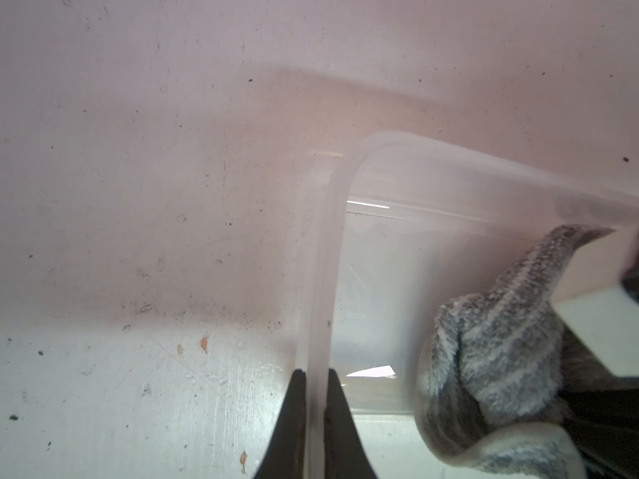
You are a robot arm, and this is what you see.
<question>Tell me the distance from the camera to pixel [116, 76].</question>
<answer>That's 13.3cm.</answer>
<question>Tell me the distance from the camera to pixel [591, 335].</question>
<answer>That's 9.0cm.</answer>
<question>Tell me the distance from the camera to pixel [13, 456].</question>
<answer>That's 12.2cm.</answer>
<question>Tell me the distance from the camera to pixel [229, 187].</question>
<answer>That's 14.4cm.</answer>
<question>Tell me the distance from the camera to pixel [229, 113].</question>
<answer>That's 14.4cm.</answer>
